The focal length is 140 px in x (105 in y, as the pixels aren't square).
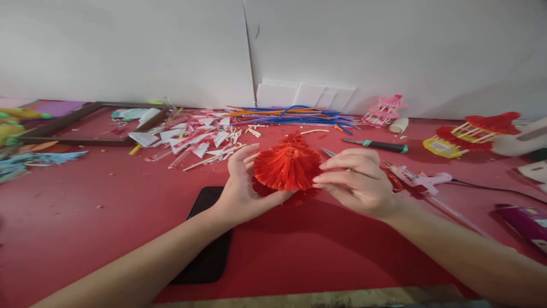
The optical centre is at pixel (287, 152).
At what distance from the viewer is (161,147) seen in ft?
1.09

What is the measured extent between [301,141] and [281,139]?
0.189ft

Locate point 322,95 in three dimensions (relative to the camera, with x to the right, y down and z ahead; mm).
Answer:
(114, -248, 442)

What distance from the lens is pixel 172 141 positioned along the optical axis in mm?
335

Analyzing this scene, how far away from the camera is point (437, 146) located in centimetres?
42.0

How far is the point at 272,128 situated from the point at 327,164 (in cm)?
30.8

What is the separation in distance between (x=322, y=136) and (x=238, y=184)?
32.6 cm

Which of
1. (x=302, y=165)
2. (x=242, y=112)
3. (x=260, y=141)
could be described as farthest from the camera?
(x=242, y=112)

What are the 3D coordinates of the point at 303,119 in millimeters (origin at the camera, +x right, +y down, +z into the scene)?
(54, -150, 461)

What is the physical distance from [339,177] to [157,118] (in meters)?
0.52

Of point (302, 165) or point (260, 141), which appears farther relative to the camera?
point (260, 141)

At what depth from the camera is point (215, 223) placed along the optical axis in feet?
0.54

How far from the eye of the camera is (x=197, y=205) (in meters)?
0.23

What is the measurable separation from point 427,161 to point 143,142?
754 mm

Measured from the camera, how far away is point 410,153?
1.321 feet

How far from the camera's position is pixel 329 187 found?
0.17 m

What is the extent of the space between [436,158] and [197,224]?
601mm

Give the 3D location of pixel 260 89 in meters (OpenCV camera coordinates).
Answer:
(-0.084, -0.261, 0.417)

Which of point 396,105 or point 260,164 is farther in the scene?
point 396,105

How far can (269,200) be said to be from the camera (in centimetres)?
17.5

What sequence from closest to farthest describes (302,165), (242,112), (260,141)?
1. (302,165)
2. (260,141)
3. (242,112)

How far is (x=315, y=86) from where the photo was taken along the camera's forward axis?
41.4cm
